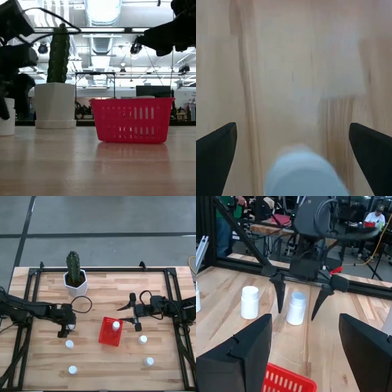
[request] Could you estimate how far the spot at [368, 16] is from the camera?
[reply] 9.0in.
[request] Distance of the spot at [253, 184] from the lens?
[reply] 6.7in.
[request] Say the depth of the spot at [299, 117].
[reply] 7.5in.
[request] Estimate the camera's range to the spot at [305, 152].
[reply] 7.2in.
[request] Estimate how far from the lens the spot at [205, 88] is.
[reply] 7.5in.
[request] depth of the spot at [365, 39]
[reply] 8.6in.
